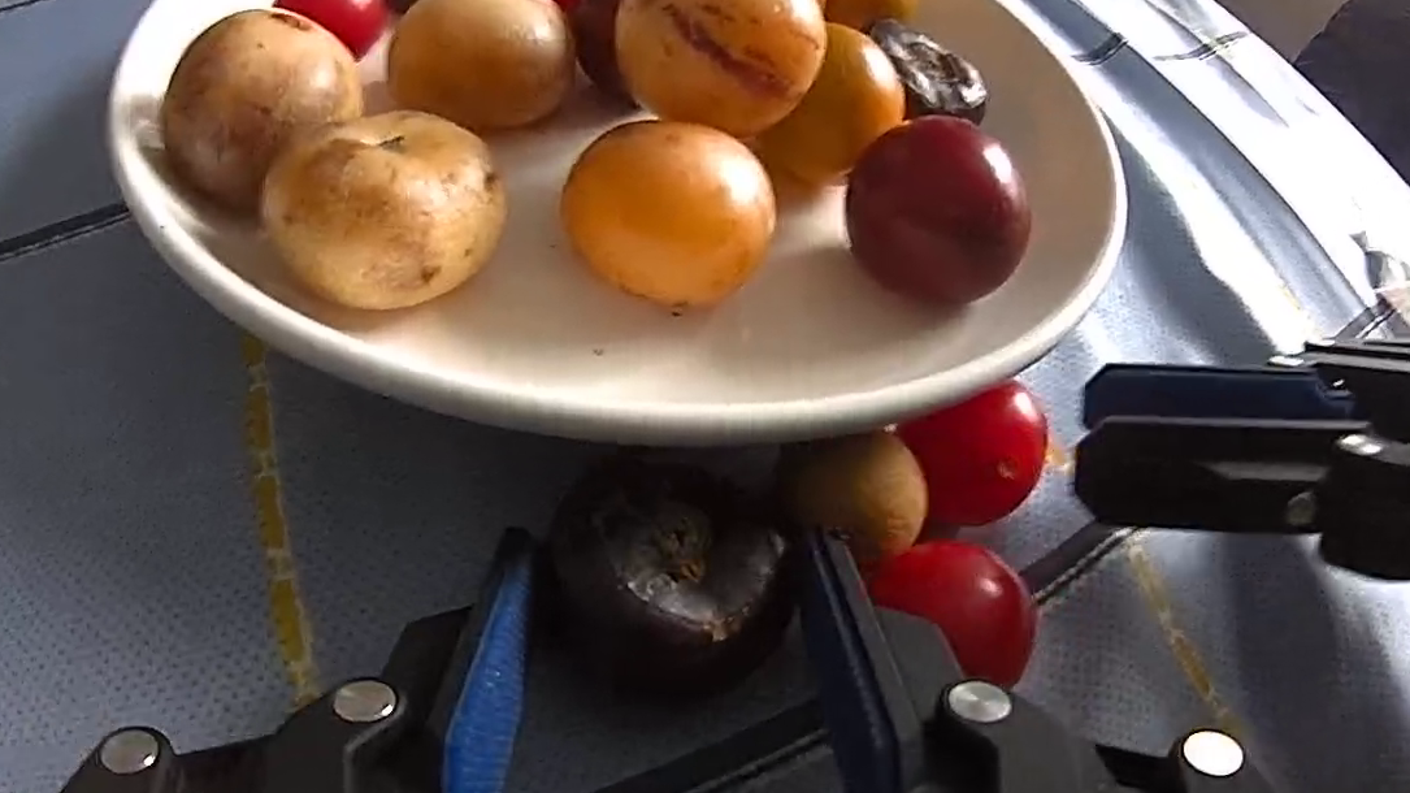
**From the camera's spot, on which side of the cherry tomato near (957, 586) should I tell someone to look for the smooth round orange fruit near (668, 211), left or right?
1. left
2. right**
1. left

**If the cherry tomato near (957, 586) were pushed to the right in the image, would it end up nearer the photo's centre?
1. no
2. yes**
1. no

